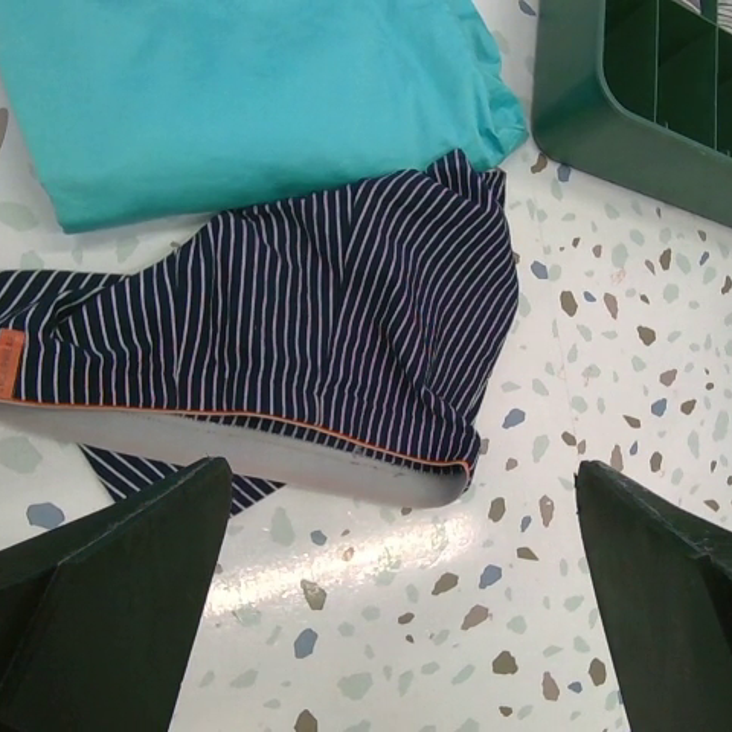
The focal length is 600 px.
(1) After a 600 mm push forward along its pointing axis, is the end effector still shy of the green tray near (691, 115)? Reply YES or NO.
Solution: NO
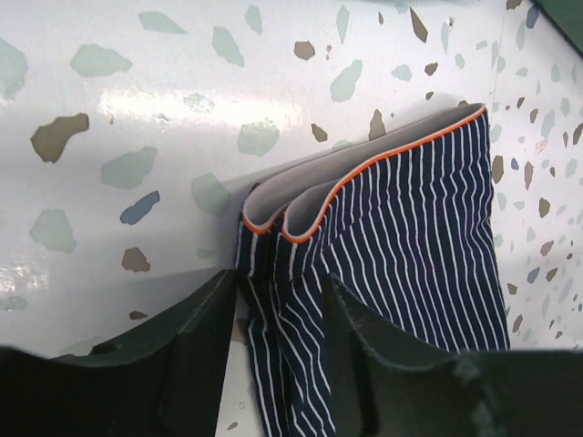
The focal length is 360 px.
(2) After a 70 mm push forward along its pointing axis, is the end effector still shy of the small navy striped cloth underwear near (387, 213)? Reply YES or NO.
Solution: NO
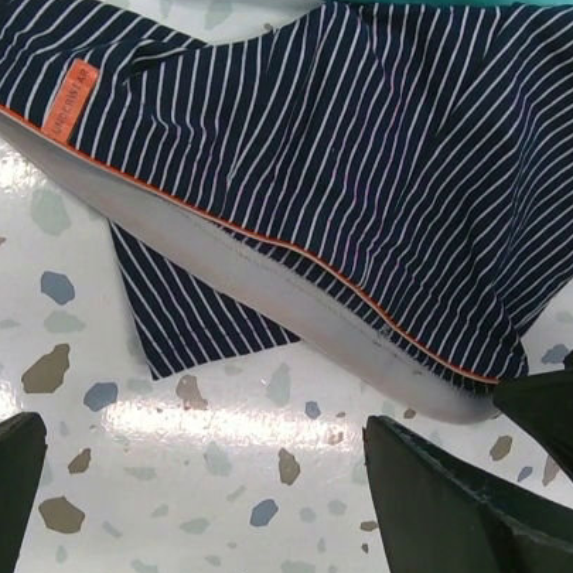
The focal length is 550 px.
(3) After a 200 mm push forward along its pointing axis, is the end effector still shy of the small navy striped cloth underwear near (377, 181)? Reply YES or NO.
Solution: NO
